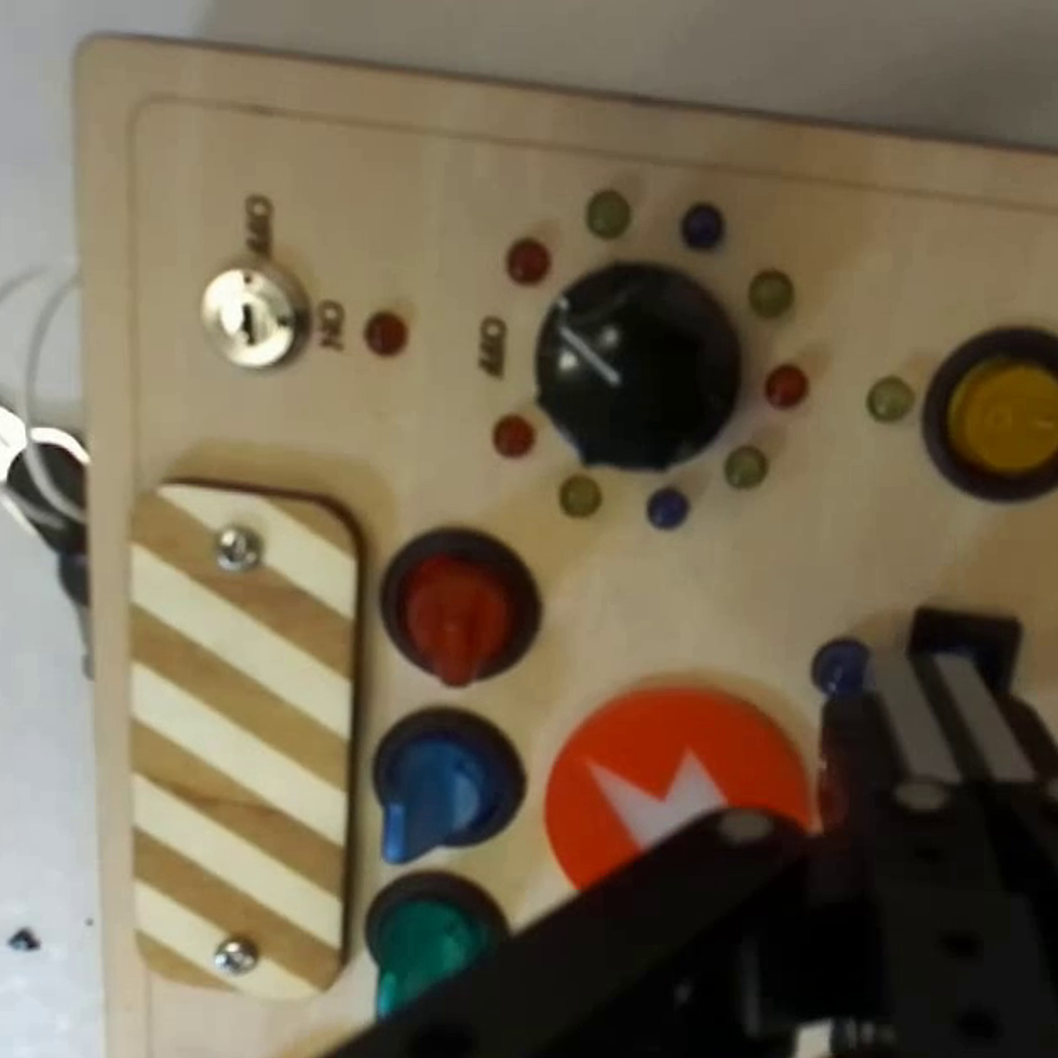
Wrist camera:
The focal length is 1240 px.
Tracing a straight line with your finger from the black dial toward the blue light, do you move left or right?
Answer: right
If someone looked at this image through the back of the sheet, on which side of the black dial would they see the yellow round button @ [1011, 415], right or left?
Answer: left
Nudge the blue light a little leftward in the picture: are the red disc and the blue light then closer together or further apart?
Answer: closer together
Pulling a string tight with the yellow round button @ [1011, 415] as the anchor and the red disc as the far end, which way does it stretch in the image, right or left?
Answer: left
